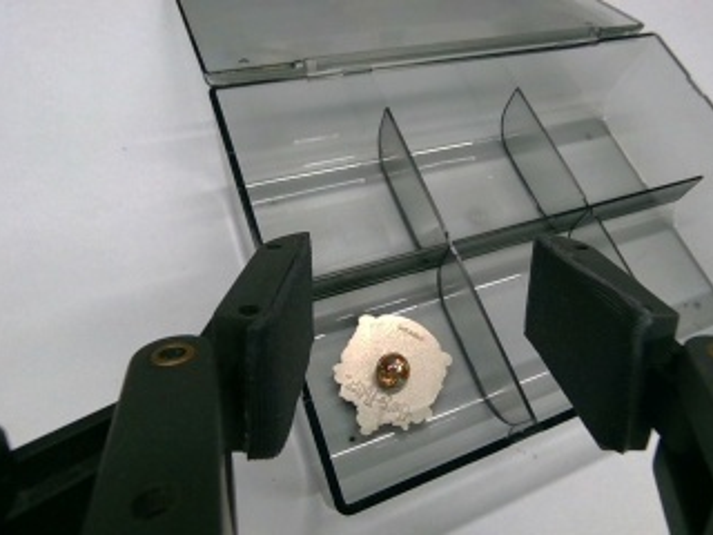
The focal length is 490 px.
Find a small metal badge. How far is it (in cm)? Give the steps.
Position in the image: (388, 371)
Edges: (366, 432), (409, 322)
Apparent size = √((409 − 366)² + (432 − 322)²) = 118 px
True size ≈ 3.9 cm
Distance = focal length × true size ÷ apparent size = 490 × 3.9 ÷ 118 = 16.2 cm
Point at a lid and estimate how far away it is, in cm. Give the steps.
Position in the image: (264, 39)
Edges: (194, 42), (580, 42)
Apparent size = 580 − 194 = 386 px
True size ≈ 14.3 cm
Distance = focal length × true size ÷ apparent size = 490 × 14.3 ÷ 386 = 18.2 cm
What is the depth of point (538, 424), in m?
0.117
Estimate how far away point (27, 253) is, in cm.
15.6
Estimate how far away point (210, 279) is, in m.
0.164
